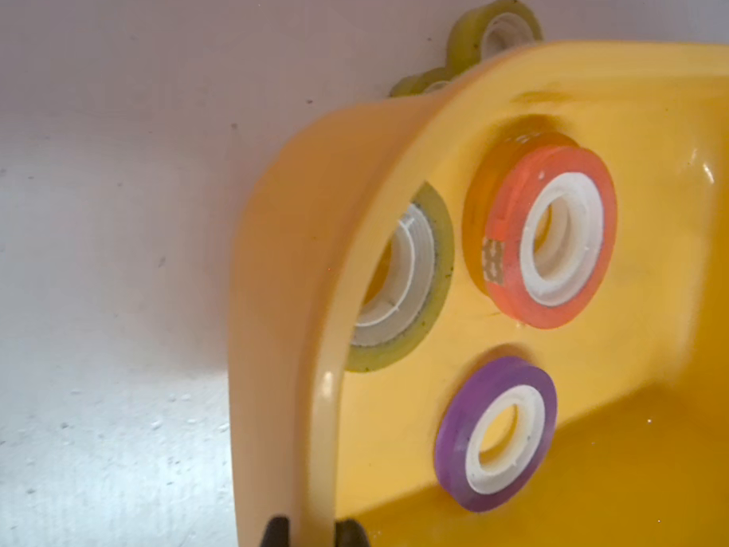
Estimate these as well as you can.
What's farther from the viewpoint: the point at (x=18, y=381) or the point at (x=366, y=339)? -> the point at (x=18, y=381)
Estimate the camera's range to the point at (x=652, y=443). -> 25.7 cm
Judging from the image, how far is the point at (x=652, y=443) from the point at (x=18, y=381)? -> 26.4 cm
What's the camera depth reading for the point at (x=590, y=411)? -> 24.4 cm
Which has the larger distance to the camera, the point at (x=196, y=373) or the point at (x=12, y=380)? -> the point at (x=196, y=373)
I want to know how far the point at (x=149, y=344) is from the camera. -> 20.5 cm
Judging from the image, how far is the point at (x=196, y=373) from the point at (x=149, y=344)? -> 2.3 cm
